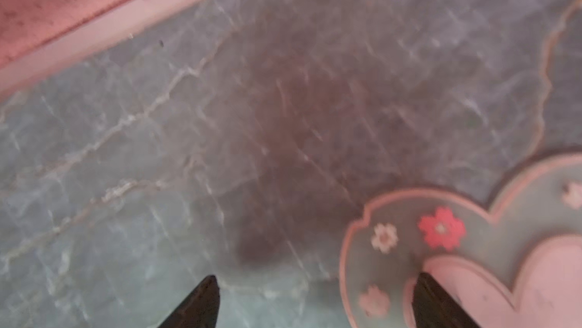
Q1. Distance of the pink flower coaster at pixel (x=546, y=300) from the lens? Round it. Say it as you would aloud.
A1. Four inches.

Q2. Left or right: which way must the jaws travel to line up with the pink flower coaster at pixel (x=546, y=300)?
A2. Right.

